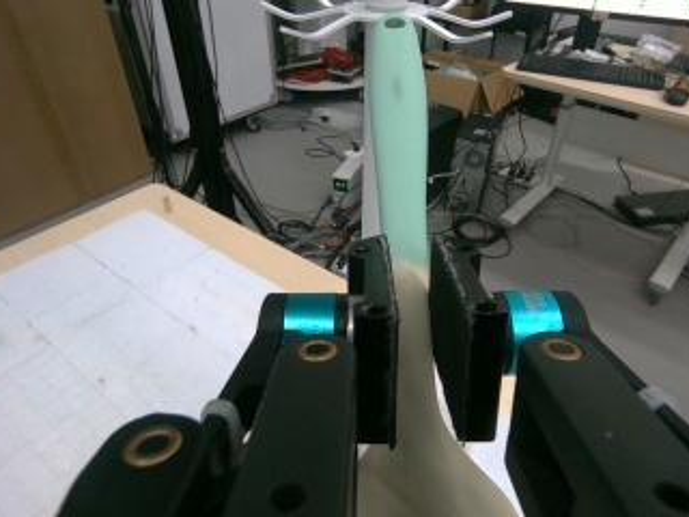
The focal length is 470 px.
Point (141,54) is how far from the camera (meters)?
1.68 meters
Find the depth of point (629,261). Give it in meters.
1.73 meters
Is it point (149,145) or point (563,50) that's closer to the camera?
Point (563,50)
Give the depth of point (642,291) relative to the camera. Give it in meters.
1.61 meters
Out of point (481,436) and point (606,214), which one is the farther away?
Point (606,214)
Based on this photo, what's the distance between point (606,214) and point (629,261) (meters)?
0.33 meters
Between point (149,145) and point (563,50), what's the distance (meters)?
1.78 meters
